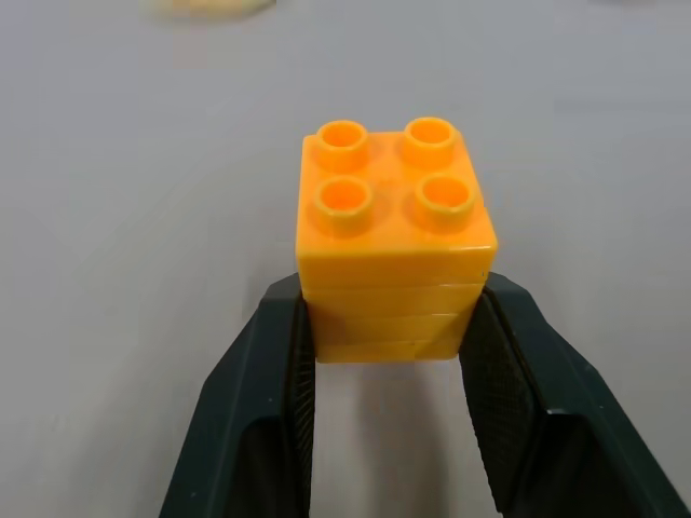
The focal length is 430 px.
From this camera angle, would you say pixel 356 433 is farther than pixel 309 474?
Yes

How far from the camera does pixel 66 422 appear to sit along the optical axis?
0.110m

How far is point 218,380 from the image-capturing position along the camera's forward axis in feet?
0.209

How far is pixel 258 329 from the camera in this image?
70mm

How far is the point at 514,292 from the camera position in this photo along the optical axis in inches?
3.01

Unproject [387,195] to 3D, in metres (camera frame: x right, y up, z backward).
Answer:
(0.007, 0.012, -0.077)

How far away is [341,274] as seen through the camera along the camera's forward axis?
0.240 feet

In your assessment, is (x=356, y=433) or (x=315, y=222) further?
(x=356, y=433)

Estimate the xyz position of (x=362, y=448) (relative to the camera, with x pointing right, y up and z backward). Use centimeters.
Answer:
(0.4, -4.6, -10.3)

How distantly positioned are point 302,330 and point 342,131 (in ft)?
0.128

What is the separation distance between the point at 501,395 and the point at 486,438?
0.036 feet

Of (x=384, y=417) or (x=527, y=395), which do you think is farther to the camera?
(x=384, y=417)

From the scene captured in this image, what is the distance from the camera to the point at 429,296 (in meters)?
0.077

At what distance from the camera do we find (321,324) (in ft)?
0.268

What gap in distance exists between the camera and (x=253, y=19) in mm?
237

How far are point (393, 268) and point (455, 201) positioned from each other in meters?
0.016

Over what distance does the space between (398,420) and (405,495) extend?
1.7cm

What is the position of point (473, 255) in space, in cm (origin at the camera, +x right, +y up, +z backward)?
(2.1, 0.1, -7.0)

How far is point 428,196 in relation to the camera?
7.4cm

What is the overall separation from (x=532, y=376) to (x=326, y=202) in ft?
0.138
